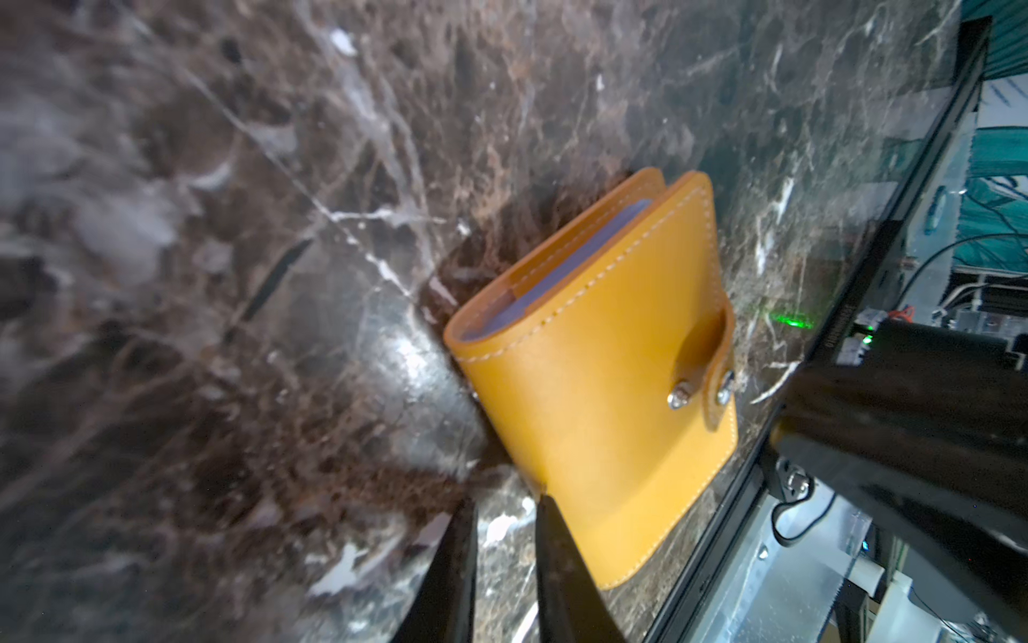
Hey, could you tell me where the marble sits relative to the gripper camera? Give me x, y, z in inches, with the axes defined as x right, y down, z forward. (-1.5, -0.8, 2.4)
